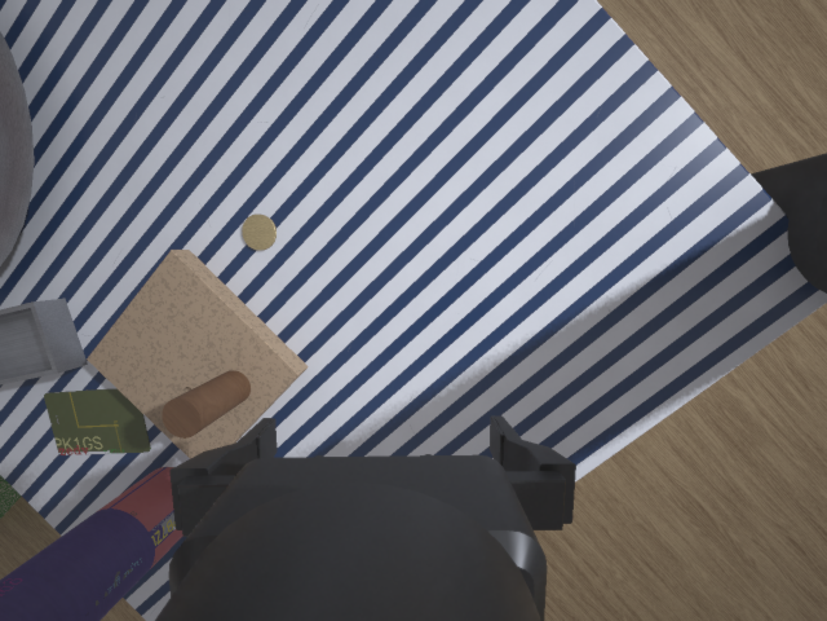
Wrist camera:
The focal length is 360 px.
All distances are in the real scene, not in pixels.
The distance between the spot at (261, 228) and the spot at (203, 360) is 3.9 in.
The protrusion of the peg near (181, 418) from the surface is 1.9 in.
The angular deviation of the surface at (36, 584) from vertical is 0 degrees.
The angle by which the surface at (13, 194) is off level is 15 degrees.
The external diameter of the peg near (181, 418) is 0.9 in.
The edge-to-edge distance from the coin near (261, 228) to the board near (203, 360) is 1.4 in.
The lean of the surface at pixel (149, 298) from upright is 90 degrees.
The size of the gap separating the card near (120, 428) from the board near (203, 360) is 0.2 in.
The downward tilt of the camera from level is 79 degrees.
